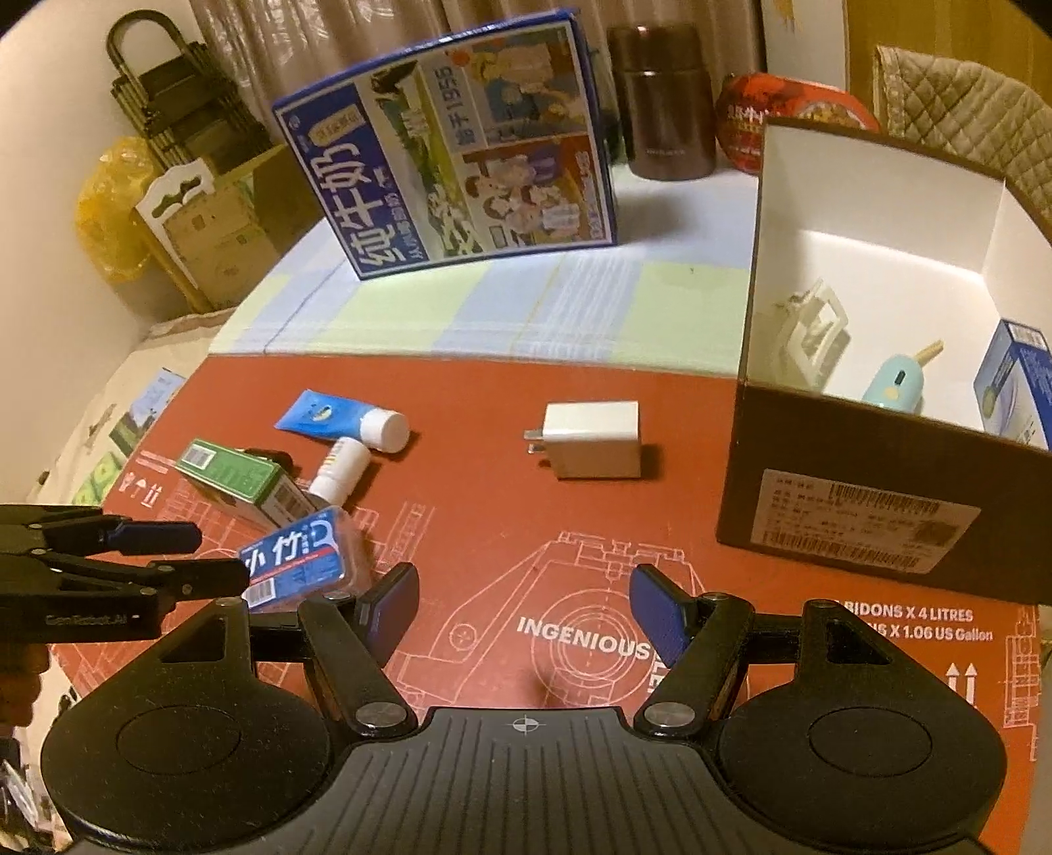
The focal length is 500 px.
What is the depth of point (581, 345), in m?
0.35
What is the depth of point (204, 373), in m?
0.49
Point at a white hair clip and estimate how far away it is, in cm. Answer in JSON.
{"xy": [812, 329], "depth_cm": 26.9}
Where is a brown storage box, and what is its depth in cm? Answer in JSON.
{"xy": [875, 507], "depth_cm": 16.3}
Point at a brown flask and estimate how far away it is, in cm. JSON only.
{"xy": [668, 106], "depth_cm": 41.8}
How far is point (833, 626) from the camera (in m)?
0.07
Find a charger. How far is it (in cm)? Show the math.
Location: (592, 439)
Endpoints: (536, 441), (640, 439)
Span in the image = sqrt((640 - 536)^2 + (441 - 439)^2) = 104 px
Actual span: about 5.4 cm
Distance = focal length * actual span / span in the image = 500 * 5.4 / 104 = 26.0 cm
